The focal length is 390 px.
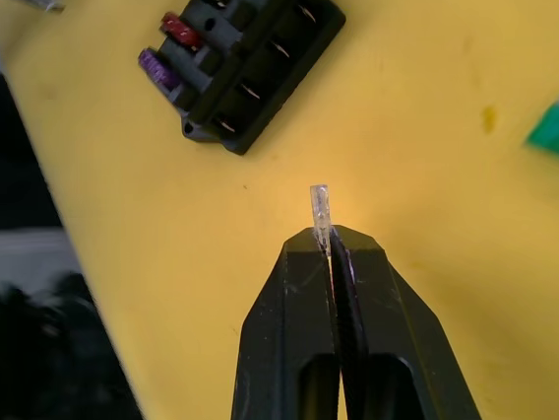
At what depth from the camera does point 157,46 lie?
0.603ft

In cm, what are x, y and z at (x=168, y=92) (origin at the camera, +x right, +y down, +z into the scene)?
(-3.7, -4.0, 13.2)

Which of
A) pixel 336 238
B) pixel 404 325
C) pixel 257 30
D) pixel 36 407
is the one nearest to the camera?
pixel 404 325

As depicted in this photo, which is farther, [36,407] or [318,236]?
[36,407]

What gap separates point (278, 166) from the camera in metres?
0.14

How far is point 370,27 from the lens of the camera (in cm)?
13.0

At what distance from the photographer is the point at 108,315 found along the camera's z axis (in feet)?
0.60

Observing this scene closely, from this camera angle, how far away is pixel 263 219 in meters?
0.14

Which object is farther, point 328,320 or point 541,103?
point 541,103

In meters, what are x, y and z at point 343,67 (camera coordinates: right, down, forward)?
(0.023, -0.050, 0.134)

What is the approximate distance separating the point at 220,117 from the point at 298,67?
33 millimetres

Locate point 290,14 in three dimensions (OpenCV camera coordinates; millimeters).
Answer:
(4, -65, 127)

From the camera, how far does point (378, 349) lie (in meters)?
0.06

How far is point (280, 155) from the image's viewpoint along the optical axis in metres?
0.14

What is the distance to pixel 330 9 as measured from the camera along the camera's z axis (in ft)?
0.43

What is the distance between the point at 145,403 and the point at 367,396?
0.14 metres

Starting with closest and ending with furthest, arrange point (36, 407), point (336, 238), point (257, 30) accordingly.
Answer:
point (336, 238) → point (257, 30) → point (36, 407)

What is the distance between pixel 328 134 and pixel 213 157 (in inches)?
2.03

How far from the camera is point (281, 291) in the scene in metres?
0.07

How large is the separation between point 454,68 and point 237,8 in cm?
6.9

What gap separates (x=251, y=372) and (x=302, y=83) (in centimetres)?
10.9

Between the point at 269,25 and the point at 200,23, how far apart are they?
0.086 feet

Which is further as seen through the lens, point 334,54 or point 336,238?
point 334,54
